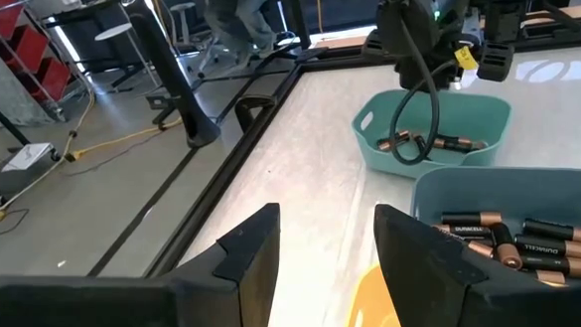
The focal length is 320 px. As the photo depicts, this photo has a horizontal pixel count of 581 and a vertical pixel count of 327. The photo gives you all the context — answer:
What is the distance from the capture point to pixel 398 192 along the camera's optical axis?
14.40 inches

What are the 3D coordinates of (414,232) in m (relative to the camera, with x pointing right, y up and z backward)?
(0.031, -0.017, -0.081)

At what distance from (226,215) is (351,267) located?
17.5 cm

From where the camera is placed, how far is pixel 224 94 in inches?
118.41

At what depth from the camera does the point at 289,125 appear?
535 mm

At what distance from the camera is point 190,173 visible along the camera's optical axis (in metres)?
2.105

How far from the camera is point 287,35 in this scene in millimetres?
3113

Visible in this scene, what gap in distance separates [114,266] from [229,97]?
1758mm

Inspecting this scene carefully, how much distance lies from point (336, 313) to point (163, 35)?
2177 mm

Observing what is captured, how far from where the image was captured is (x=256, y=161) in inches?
19.04

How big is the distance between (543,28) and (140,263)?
1.735 metres

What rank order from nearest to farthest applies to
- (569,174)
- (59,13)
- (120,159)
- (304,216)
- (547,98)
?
(569,174)
(304,216)
(547,98)
(120,159)
(59,13)

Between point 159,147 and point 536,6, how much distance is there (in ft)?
8.085

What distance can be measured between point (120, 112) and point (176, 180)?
5.781 feet

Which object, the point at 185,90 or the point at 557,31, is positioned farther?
the point at 185,90

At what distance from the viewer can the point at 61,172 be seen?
2.661 metres

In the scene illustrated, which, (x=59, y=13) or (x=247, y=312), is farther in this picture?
(x=59, y=13)

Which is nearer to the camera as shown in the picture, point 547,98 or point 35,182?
point 547,98

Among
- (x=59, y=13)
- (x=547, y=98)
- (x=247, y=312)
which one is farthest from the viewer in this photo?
(x=59, y=13)

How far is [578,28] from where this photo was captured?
0.486m

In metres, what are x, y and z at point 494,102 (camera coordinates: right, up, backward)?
(0.233, 0.069, -0.365)

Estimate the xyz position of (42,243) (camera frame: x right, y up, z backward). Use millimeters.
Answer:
(-1534, -490, -1960)

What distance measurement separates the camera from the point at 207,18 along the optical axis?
9.633 ft
